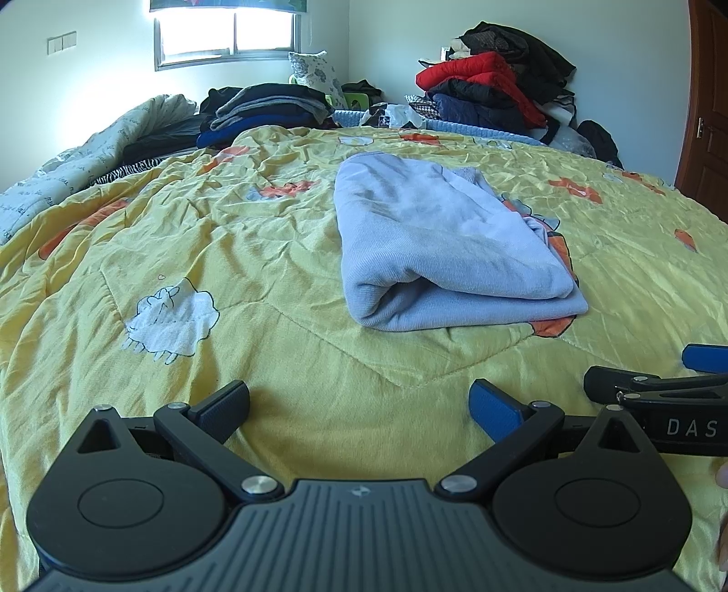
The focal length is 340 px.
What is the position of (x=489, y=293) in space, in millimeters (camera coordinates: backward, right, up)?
(-172, 69, 5)

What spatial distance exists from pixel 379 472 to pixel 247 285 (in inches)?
5.52

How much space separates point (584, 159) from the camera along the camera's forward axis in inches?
26.46

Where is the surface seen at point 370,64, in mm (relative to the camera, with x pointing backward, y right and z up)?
(-2296, 89, 1948)

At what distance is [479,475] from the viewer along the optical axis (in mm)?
61

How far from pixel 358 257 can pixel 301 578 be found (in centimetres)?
15.2

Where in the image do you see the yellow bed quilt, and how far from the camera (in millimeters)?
(273, 255), 238 millimeters

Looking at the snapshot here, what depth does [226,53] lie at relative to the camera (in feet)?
5.328

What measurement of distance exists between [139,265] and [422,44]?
2612 millimetres

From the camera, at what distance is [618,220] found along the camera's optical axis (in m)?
0.345

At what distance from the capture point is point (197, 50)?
146.2 centimetres

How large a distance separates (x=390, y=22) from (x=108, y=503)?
2957 mm

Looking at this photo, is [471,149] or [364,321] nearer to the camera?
[364,321]

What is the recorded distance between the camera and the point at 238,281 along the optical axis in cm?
20.9

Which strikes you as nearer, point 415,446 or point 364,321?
point 415,446

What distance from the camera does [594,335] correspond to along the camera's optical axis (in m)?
0.174

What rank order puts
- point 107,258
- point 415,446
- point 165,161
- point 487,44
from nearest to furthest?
1. point 415,446
2. point 107,258
3. point 165,161
4. point 487,44

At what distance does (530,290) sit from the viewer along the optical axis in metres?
0.171
